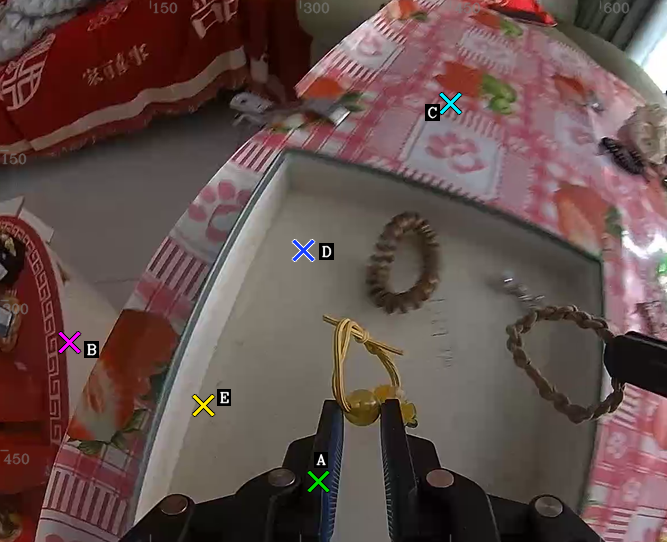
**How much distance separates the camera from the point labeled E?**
Somewhere near 16.1 centimeters.

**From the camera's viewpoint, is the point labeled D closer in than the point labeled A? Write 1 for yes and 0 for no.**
0

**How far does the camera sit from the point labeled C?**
28.1 centimeters or so.

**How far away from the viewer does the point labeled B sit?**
Maybe 38.2 centimeters.

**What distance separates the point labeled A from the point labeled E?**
About 10.8 centimeters apart.

